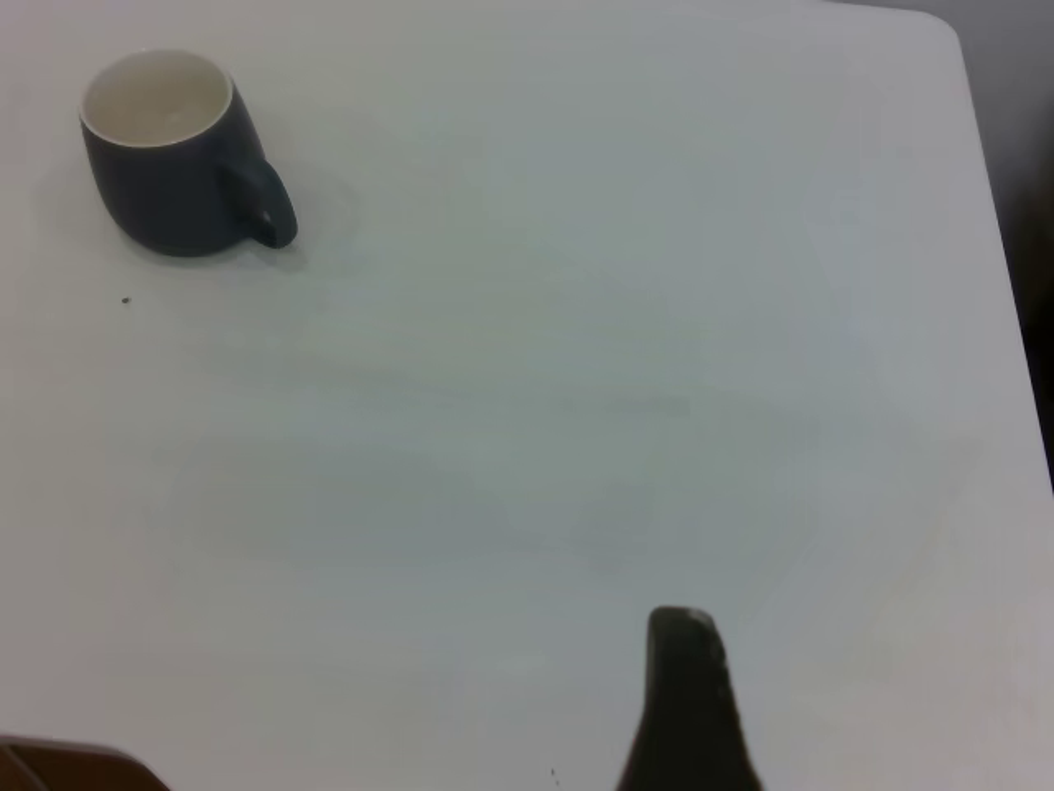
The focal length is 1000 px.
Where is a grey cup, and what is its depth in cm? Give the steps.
Position in the image: (173, 183)
Opposite edges: (103, 200), (254, 128)
Size in pixels = sqrt((254 - 103)^2 + (200 - 128)^2) = 167 px
Real size ≈ 9.5 cm
Distance = focal length * real size / size in pixels = 1000 * 9.5 / 167 = 56.9 cm
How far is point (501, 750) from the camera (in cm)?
45.7
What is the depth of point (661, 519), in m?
0.519
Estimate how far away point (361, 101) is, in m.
0.674
